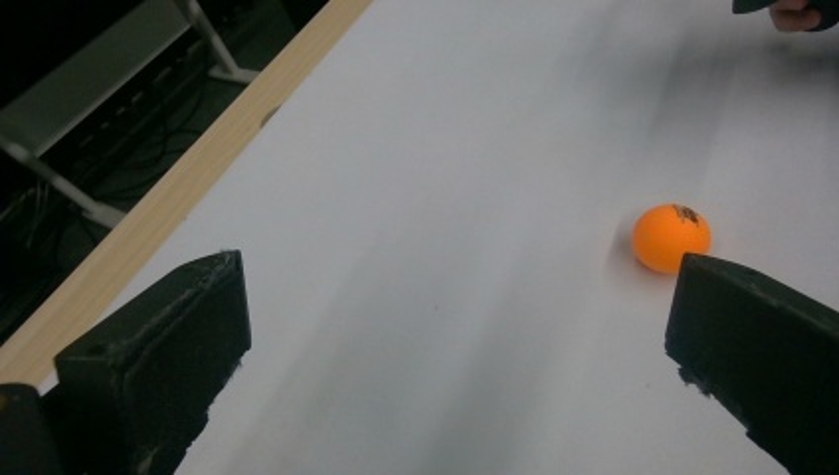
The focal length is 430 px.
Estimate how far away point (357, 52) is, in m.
0.464
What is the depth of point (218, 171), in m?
0.426
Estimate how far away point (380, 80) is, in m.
0.428
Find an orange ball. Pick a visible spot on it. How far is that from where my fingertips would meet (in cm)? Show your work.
Where the fingertips would meet: at (456, 266), depth ≈ 11.4 cm
Orange ball: at (671, 238), depth ≈ 23.4 cm
Ahead = object depth - fingertip depth = 23.4 - 11.4 = 12.0 cm
Right of the fingertips ≈ 12.9 cm
Down from the fingertips ≈ -0.7 cm
Straight-line distance = √(ahead² + right² + down²) = √(12.0² + 12.9² + (-0.7)²) = 17.6 cm
